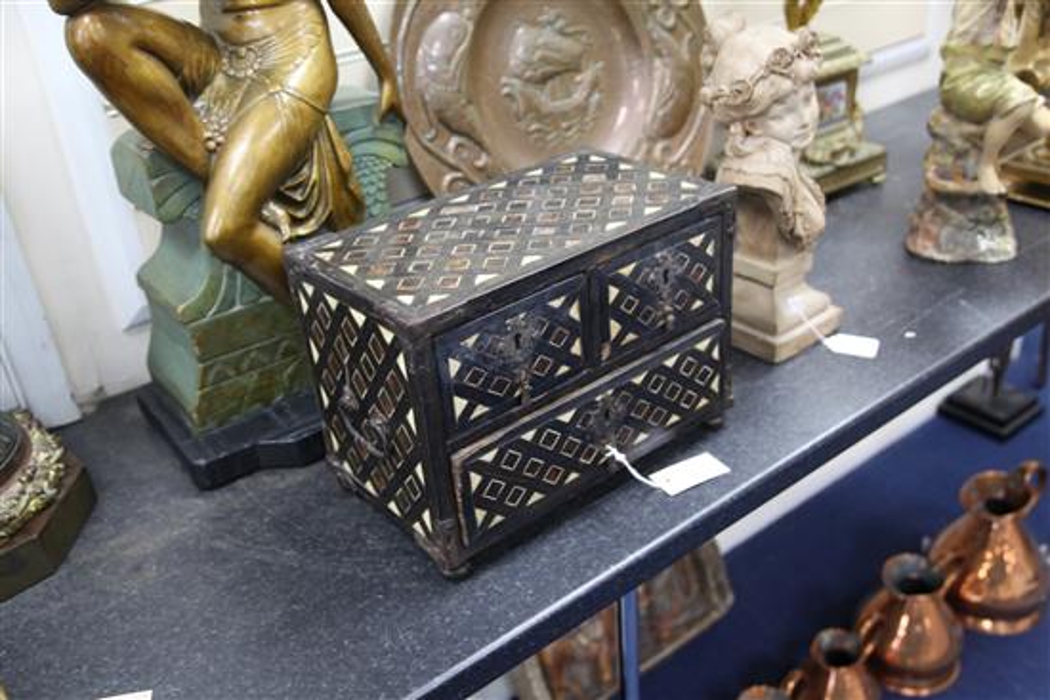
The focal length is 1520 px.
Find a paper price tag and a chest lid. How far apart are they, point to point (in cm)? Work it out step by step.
Paper price tag: pixel (688, 473), depth ≈ 96.2 cm
Chest lid: pixel (499, 231), depth ≈ 90.5 cm
Offset in the image plane ≈ 19.1 cm
Depth offset = 96.2 - 90.5 = 5.7 cm
Distance = sqrt(offset in the image plane^2 + depth offset^2) = sqrt(19.1^2 + 5.7^2) = 19.9 cm
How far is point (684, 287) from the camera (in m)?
0.937
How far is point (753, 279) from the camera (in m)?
1.068
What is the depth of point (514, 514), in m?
0.901
